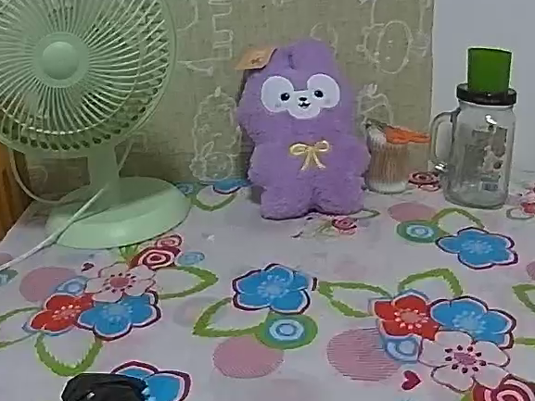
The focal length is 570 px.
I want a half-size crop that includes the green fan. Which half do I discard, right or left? right
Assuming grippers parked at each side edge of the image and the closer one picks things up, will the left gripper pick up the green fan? yes
